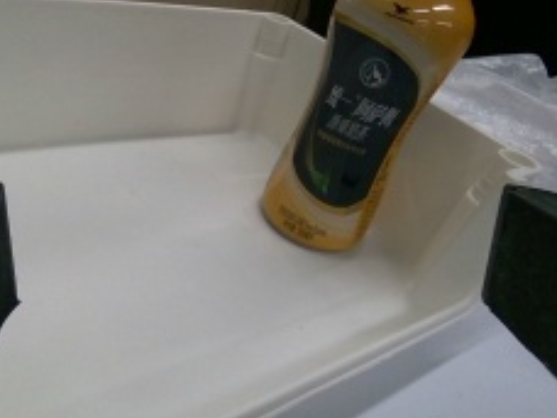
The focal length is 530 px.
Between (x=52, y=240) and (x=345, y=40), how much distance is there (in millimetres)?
161

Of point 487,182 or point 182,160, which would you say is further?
point 182,160

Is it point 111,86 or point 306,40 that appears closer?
point 111,86

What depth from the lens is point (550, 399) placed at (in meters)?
0.255

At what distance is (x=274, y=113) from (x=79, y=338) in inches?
8.49

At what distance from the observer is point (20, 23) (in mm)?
240

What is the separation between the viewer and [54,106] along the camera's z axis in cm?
27.4

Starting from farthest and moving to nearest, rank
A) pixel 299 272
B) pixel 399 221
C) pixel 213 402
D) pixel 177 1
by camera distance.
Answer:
pixel 177 1, pixel 399 221, pixel 299 272, pixel 213 402

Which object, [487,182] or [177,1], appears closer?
[487,182]

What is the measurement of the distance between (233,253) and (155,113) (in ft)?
0.369

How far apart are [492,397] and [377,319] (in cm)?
5.6

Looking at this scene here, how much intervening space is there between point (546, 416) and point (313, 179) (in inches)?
5.61

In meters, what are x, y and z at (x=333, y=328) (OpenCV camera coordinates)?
(0.023, 0.053, 0.244)

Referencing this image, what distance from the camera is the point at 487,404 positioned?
0.241 metres

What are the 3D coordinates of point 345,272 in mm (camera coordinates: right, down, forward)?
(33, 32, 279)

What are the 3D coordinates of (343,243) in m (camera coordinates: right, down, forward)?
(0.032, 0.018, 0.286)

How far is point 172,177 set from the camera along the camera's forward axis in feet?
0.988

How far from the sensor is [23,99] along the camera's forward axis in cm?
26.0

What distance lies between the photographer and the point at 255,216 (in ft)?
0.967

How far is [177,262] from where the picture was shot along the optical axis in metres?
0.246

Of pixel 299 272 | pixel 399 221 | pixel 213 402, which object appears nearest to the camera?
pixel 213 402

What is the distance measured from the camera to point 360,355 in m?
0.194

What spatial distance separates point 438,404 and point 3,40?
0.838 ft
